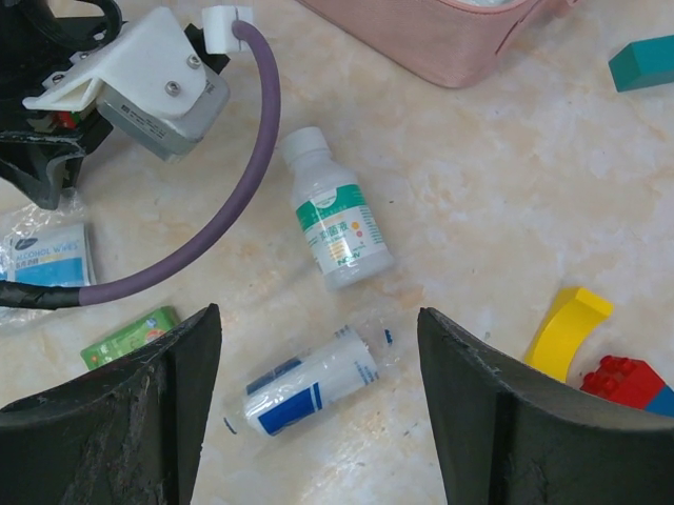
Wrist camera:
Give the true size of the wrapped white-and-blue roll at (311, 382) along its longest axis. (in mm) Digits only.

82

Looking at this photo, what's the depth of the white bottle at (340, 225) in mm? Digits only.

266

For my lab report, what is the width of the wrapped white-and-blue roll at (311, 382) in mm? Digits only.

34

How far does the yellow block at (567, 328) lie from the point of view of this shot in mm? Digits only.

295

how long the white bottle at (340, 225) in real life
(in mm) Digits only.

100

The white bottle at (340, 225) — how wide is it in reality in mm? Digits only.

43

